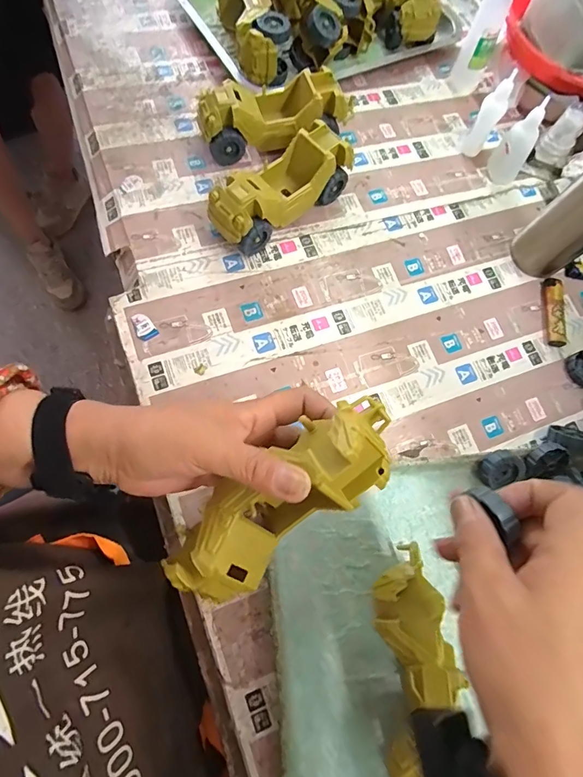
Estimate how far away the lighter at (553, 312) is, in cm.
45.5
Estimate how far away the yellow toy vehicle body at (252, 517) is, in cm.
27.0
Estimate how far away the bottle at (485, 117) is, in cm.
48.3
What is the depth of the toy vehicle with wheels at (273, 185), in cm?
42.9
